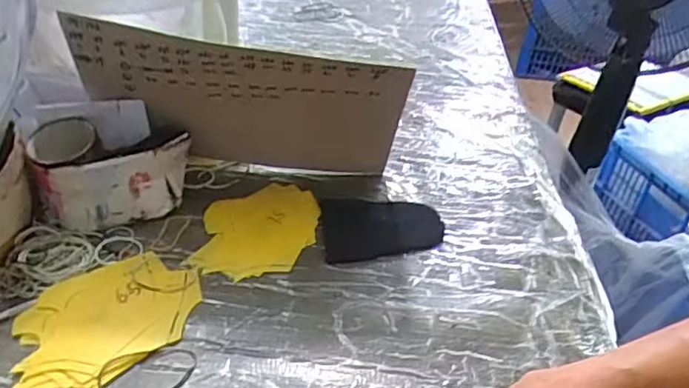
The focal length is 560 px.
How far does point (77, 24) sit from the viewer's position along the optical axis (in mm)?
474

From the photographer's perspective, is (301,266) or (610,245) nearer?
(301,266)

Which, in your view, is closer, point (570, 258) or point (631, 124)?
point (570, 258)

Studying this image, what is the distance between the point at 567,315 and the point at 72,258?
0.444m

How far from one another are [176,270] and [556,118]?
1.209 meters

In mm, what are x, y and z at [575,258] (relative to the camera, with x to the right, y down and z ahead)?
(226, 63, 543)

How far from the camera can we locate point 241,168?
0.639 m

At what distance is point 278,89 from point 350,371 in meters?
0.260

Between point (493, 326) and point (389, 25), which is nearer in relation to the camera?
point (493, 326)

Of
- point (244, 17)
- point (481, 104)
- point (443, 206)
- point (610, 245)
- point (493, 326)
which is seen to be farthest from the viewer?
point (244, 17)

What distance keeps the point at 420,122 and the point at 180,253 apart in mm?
388

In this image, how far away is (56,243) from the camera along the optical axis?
516 mm

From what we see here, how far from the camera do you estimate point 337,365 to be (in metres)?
0.431

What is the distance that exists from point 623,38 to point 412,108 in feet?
1.168

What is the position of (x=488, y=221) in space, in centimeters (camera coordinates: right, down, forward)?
(15.2, 2.9, 58.5)

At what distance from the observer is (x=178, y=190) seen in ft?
1.890

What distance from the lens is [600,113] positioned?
919mm

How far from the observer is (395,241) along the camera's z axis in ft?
1.818

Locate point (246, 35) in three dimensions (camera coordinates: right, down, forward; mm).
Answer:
(-177, -285, 1001)

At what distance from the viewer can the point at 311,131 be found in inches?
23.96

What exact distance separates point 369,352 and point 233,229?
190 millimetres

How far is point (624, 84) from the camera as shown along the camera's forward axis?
891 millimetres

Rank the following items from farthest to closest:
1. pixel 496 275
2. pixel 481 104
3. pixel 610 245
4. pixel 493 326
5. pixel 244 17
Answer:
pixel 244 17 > pixel 610 245 > pixel 481 104 > pixel 496 275 > pixel 493 326
